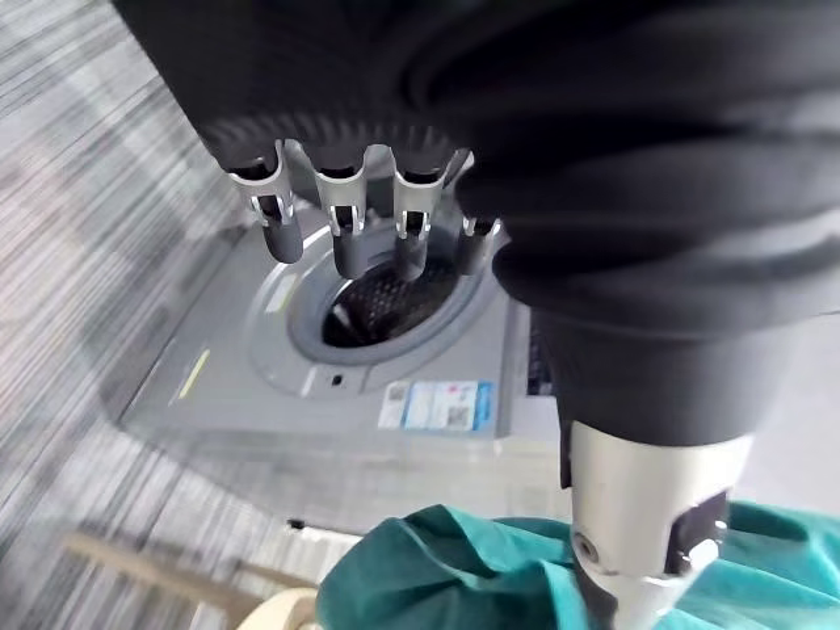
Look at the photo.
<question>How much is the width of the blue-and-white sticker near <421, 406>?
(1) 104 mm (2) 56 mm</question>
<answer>(2)</answer>
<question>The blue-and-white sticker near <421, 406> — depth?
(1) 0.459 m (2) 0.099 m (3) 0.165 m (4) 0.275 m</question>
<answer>(1)</answer>
